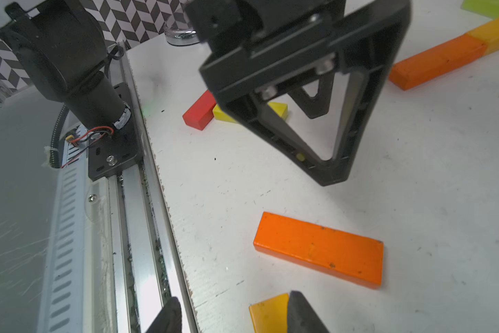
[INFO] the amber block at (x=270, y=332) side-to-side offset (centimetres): right by 2.9
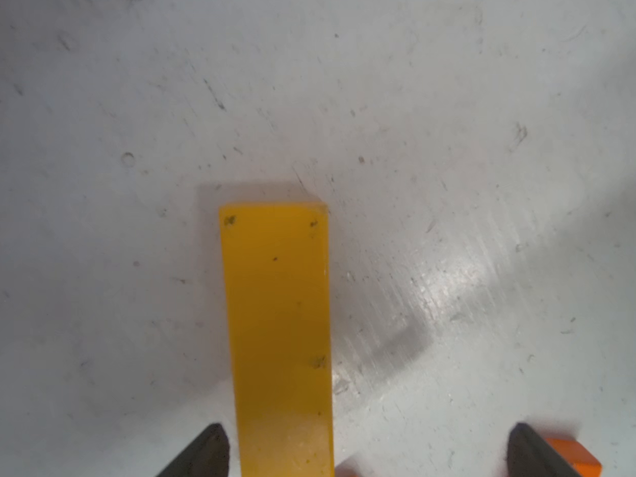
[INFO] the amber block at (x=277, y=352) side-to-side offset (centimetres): left by 2.2
